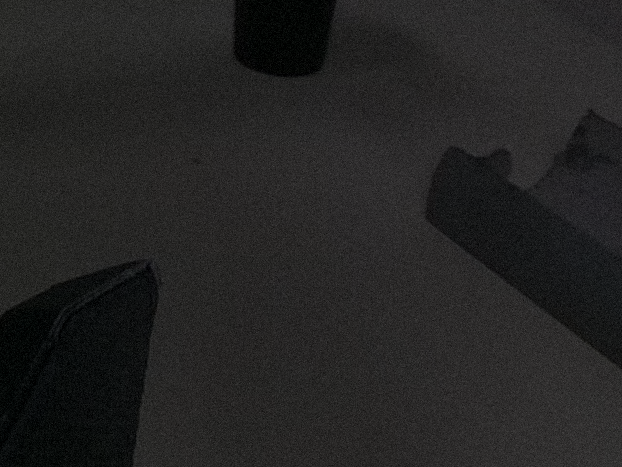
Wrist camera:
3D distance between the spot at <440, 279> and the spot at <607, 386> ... 7.9 centimeters.
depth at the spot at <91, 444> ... 7.8 centimeters.
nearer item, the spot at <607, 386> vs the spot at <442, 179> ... The spot at <607, 386>.
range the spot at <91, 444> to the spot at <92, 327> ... 1.2 centimeters.
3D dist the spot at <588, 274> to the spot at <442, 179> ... 8.0 centimeters.
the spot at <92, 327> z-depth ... 8.0 centimeters.
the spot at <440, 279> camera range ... 31.5 centimeters.
